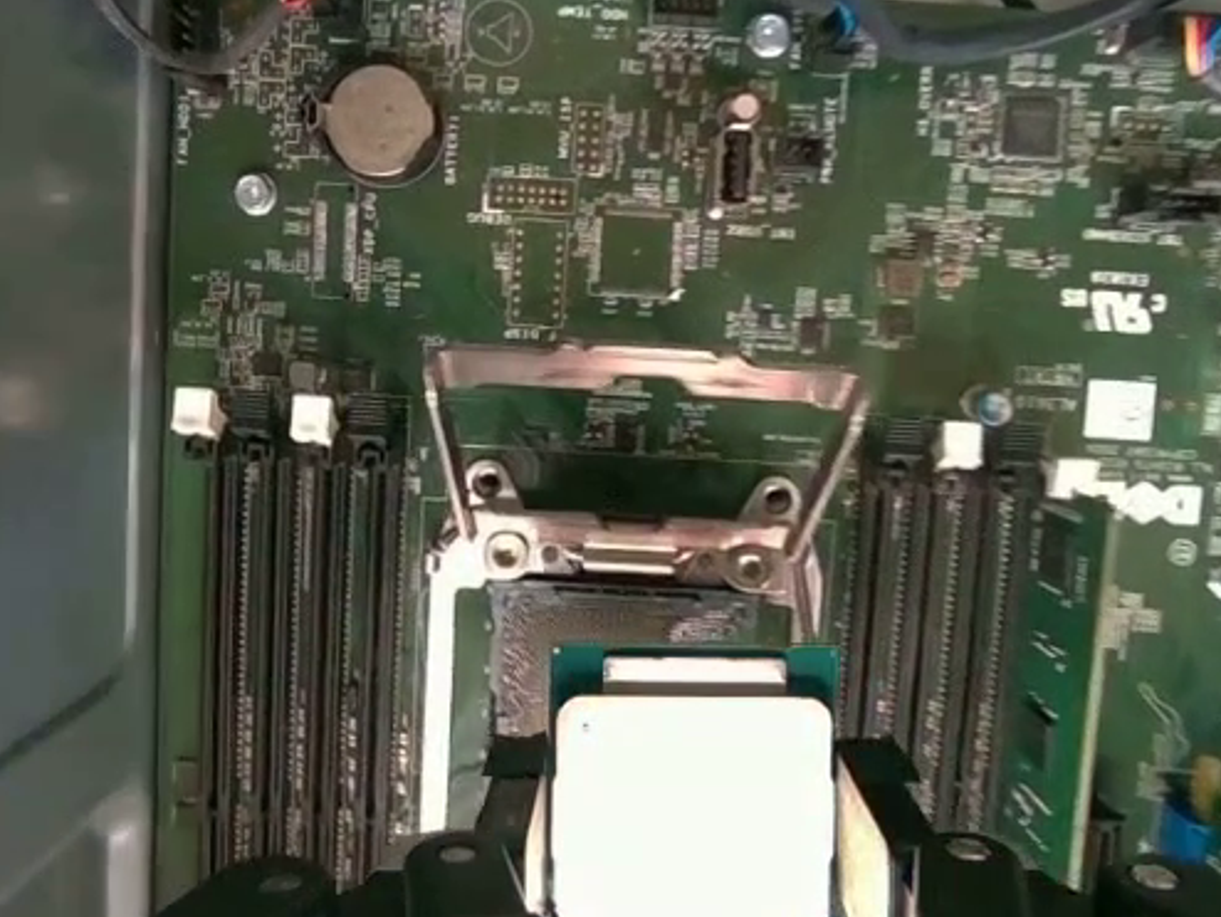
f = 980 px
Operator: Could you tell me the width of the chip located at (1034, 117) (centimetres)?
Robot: 1.2 cm
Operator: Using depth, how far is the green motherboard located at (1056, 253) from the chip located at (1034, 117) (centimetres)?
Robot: 2.7 cm
